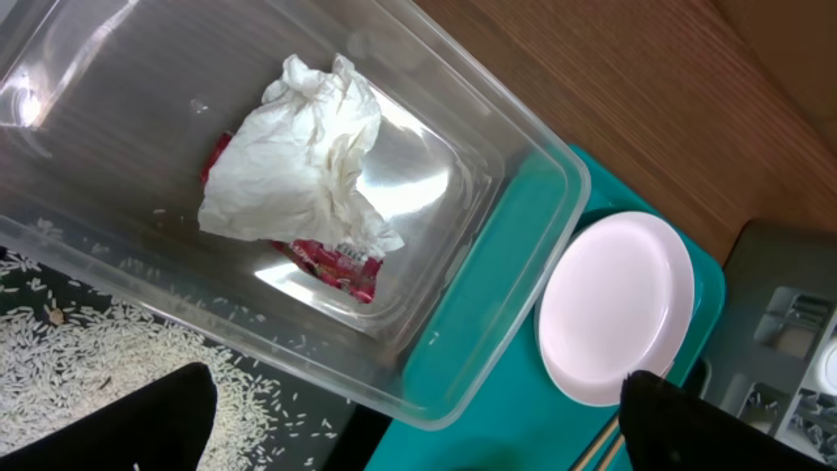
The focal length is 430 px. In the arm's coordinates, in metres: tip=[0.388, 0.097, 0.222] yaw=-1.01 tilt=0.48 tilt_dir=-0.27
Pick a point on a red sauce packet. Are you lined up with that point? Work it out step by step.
Red sauce packet: at (344, 268)
Going straight down, the gripper lands at: (315, 251)
Offset right in the image ≈ 0.019 m
Offset up in the image ≈ -0.013 m
Image right, in the arm's axes = (cos(yaw), sin(yaw)) = (cos(-1.01), sin(-1.01)) = (0.532, -0.847)
Image up, in the arm's axes = (-sin(yaw), cos(yaw)) = (0.847, 0.532)
Move = offset right × image right + offset up × image up = 0.019 × (0.532, -0.847) + (-0.013) × (0.847, 0.532) = (-0.001, -0.023) m
New position = tip + move = (0.388, 0.097) + (-0.001, -0.023) = (0.387, 0.074) m
Distance to move = √((-0.001)² + (-0.023)²) = 0.023 m
Lined up (within 0.02 m)? 0.023 ≥ 0.02, so no
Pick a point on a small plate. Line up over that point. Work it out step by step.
Small plate: at (615, 308)
Going straight down, the gripper lands at: (315, 251)
Offset right in the image ≈ 0.291 m
Offset up in the image ≈ -0.080 m
Image right, in the arm's axes = (cos(yaw), sin(yaw)) = (cos(-1.01), sin(-1.01)) = (0.532, -0.847)
Image up, in the arm's axes = (-sin(yaw), cos(yaw)) = (0.847, 0.532)
Move = offset right × image right + offset up × image up = 0.291 × (0.532, -0.847) + (-0.080) × (0.847, 0.532) = (0.087, -0.289) m
New position = tip + move = (0.388, 0.097) + (0.087, -0.289) = (0.475, -0.192) m
Distance to move = √(0.087² + (-0.289)²) = 0.302 m
Lined up already (within 0.02 m)? 0.302 ≥ 0.02, so no
